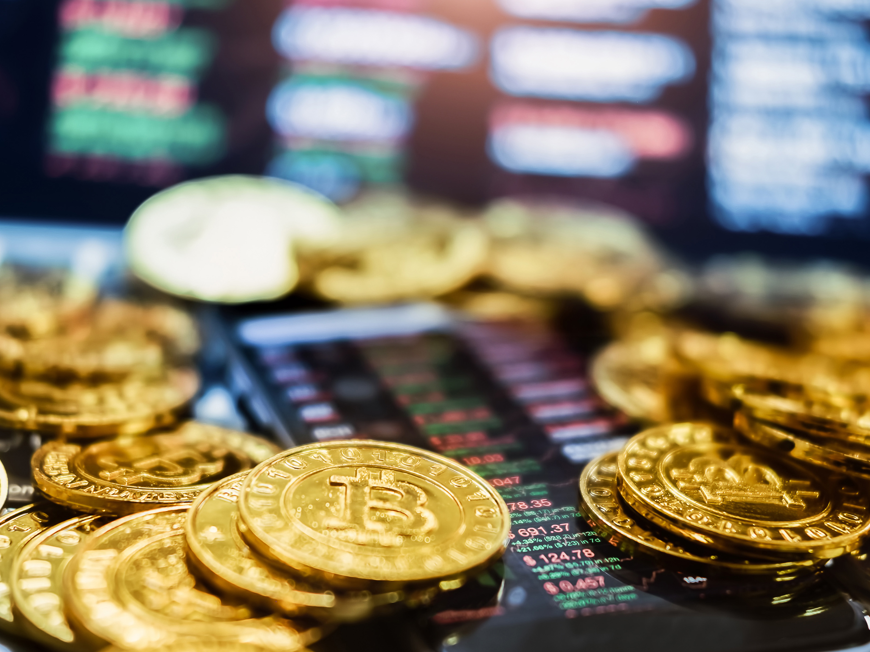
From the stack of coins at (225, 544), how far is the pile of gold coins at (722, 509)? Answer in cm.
7.6 centimeters
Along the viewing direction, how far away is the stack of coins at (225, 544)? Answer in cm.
19.8 centimeters
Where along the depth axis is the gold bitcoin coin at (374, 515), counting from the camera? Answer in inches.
8.1 inches
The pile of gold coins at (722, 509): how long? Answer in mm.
45 millimeters
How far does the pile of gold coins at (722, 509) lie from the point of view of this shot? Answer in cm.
21.6 centimeters
